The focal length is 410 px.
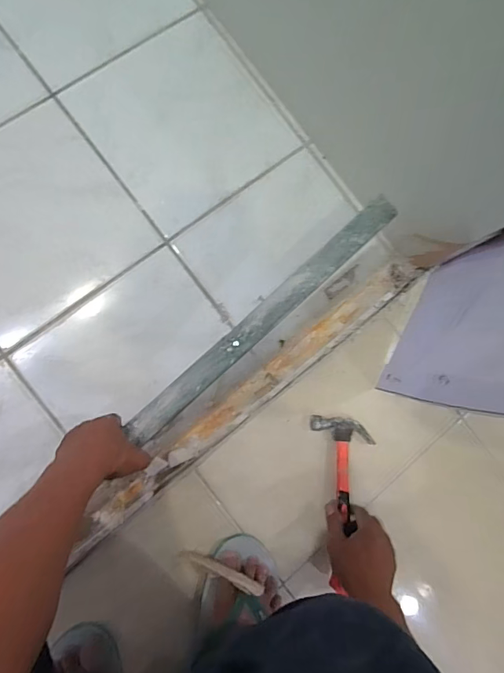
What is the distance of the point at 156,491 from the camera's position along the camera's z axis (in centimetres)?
61.9

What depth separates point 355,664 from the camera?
0.220m

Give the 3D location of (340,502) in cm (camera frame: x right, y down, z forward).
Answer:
(13.4, 25.2, 62.7)

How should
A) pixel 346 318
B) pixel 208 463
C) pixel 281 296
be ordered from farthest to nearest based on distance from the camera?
pixel 346 318, pixel 208 463, pixel 281 296

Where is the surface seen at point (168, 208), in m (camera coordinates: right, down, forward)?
(-0.138, -0.211, 0.681)

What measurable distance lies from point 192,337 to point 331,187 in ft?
1.163

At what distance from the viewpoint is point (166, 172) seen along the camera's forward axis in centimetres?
69.0

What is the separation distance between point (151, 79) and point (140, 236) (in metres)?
0.282

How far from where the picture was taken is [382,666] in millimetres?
221

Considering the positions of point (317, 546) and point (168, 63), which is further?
point (168, 63)

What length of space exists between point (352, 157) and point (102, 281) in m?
0.466

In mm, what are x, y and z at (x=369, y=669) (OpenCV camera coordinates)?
(63, 176, 219)

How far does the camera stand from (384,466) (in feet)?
2.187

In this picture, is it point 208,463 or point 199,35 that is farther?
point 199,35

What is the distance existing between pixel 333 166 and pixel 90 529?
70.7 cm

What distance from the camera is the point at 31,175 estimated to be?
646 mm

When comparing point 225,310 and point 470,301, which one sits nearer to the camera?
point 470,301

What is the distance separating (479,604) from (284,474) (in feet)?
2.601

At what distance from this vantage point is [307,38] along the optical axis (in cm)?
70.0

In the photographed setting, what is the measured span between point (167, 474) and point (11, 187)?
0.501 metres

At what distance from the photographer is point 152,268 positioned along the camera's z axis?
2.199 ft

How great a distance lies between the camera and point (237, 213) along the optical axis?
696 millimetres

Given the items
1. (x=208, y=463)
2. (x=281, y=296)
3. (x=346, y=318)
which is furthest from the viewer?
(x=346, y=318)
